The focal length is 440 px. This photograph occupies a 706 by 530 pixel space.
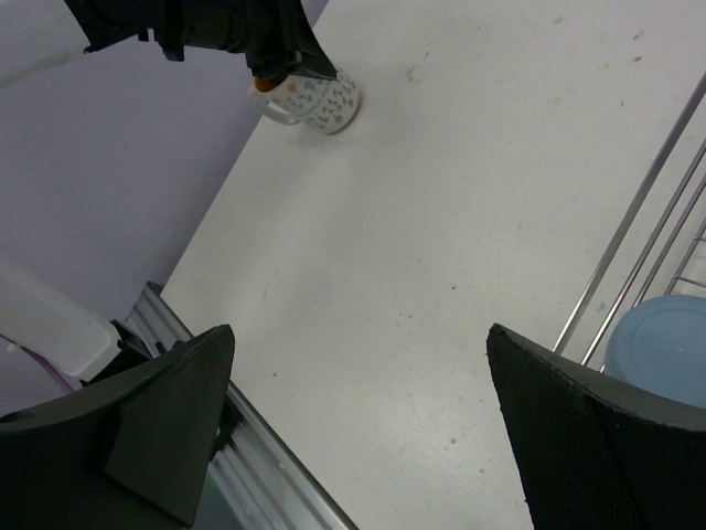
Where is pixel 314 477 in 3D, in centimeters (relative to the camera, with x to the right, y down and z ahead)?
(-4.7, 20.8, 43.6)

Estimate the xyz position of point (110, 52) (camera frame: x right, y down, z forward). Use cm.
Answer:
(-36.8, -32.1, 62.8)

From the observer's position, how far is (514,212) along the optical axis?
1.328 feet

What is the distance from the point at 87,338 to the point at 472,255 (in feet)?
1.336

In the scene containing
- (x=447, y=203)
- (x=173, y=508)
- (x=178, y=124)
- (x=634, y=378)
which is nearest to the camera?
(x=173, y=508)

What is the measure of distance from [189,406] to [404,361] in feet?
1.069

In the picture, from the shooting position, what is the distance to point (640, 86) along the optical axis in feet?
1.232

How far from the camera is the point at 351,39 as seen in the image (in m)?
0.687

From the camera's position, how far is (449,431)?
0.368m

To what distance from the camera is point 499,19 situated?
0.506m

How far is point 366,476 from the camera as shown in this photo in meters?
0.399

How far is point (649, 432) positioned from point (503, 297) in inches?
12.87

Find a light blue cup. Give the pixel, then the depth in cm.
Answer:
(662, 343), 19.0 cm

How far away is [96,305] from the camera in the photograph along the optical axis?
2.438 feet

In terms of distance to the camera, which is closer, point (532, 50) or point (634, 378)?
point (634, 378)

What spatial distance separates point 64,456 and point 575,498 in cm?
9.3

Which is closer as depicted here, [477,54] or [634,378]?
[634,378]

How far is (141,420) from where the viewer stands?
0.085 metres
